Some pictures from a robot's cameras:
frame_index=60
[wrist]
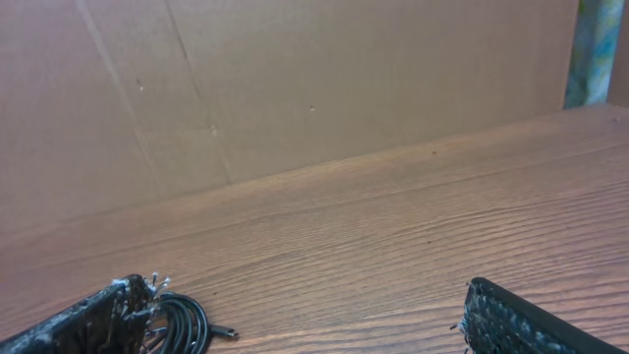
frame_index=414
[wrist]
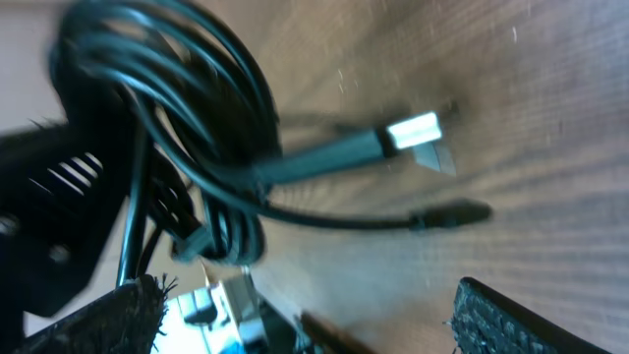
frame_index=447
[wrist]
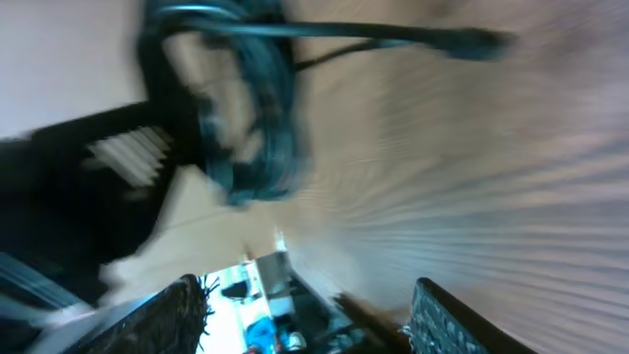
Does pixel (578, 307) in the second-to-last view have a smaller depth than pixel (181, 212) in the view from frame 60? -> Yes.
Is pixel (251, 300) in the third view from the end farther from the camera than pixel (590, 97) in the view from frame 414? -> Yes.
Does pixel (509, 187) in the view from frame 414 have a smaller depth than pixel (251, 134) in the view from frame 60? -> Yes.
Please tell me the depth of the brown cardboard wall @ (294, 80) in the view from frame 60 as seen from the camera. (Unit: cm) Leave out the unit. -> 56.8
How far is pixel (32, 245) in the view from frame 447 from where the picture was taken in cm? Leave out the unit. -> 11.0
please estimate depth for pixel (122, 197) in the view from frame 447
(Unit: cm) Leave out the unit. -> 14.1
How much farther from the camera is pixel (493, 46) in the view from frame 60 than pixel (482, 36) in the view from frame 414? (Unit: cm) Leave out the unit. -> 40.9
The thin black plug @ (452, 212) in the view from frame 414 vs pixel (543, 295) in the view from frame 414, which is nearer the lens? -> pixel (543, 295) in the view from frame 414
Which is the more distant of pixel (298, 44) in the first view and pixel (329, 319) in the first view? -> pixel (298, 44) in the first view
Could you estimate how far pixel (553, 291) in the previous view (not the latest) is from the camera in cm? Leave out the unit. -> 14.6
